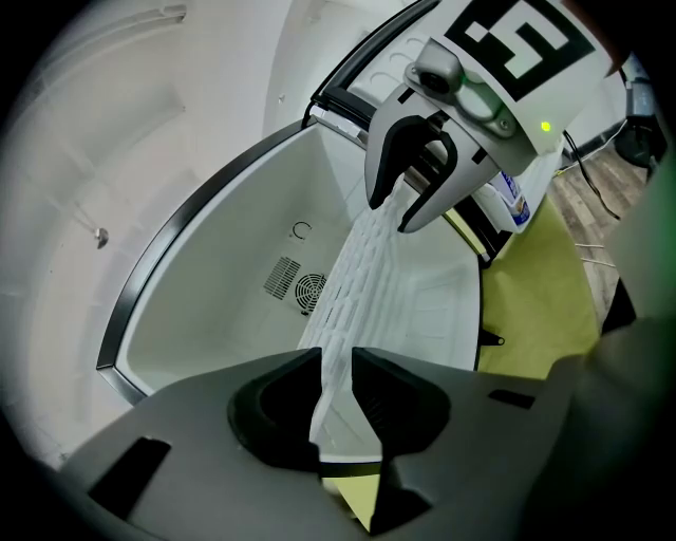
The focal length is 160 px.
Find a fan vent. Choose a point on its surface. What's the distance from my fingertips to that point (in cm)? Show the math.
Where the fingertips would meet: pixel (350, 342), depth ≈ 11.0 cm
Fan vent: pixel (310, 292), depth ≈ 33.1 cm
Forward = object depth - fingertip depth = 33.1 - 11.0 = 22.1 cm
Right of the fingertips ≈ -6.9 cm
Down from the fingertips ≈ -0.4 cm
Total distance = sqrt(forward^2 + right^2 + down^2) = sqrt(22.1^2 + (-6.9)^2 + (-0.4)^2) = 23.2 cm
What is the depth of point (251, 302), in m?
0.285
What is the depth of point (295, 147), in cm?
18.5
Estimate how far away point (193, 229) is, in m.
0.104
